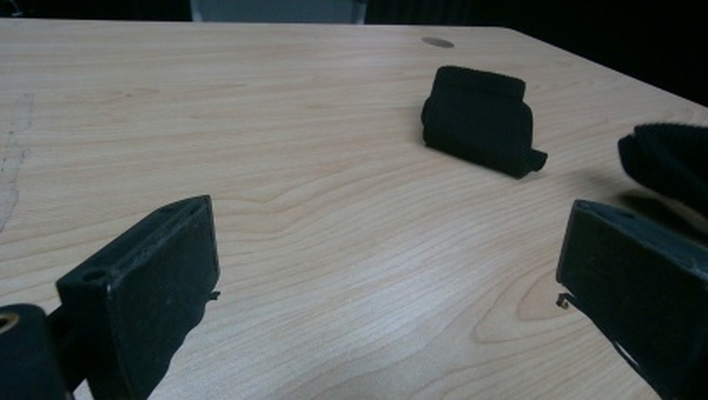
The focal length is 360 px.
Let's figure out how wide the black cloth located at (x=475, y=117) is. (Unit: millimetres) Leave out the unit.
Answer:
79
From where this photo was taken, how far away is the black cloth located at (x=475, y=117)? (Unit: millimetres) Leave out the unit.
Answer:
272
